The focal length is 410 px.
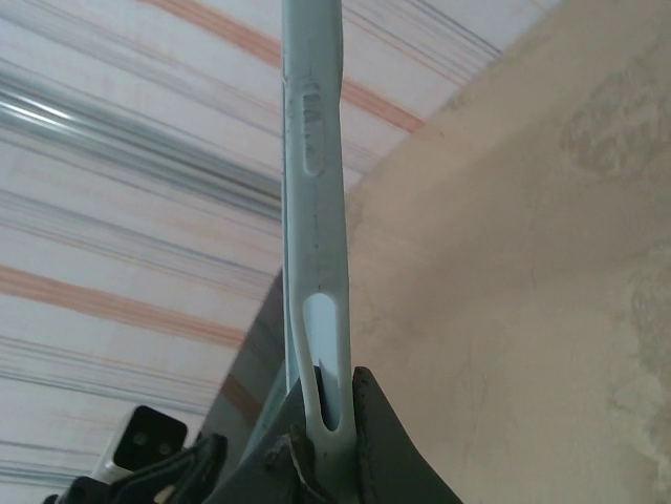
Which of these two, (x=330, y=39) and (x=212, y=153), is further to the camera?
(x=212, y=153)

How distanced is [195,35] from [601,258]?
45.7cm

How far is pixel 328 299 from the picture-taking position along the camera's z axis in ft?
0.243

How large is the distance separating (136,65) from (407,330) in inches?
18.42

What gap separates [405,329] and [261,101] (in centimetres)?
34.9

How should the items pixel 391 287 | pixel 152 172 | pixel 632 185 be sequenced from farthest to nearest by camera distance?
pixel 152 172 > pixel 391 287 > pixel 632 185

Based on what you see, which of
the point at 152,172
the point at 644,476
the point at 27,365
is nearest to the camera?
the point at 644,476

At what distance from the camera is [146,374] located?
599 mm

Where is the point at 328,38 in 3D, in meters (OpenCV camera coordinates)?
(-0.001, -0.043, 0.084)

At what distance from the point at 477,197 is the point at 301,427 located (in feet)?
1.096

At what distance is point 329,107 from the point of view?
8.0 cm

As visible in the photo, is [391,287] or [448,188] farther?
[391,287]

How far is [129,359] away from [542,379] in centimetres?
55.2

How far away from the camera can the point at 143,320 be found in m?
0.616

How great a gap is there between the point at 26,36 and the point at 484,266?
607 mm

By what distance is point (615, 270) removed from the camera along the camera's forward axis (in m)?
0.230

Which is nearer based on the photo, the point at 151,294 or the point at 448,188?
the point at 448,188

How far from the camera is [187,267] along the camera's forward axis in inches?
26.05

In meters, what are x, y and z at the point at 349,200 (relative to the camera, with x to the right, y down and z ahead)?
(0.027, -0.081, 0.682)

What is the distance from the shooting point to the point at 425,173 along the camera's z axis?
1.552ft

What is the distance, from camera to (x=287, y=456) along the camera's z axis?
63 mm

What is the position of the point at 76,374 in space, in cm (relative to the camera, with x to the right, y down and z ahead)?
(-35.4, 17.2, 56.4)

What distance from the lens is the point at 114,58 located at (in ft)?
1.709
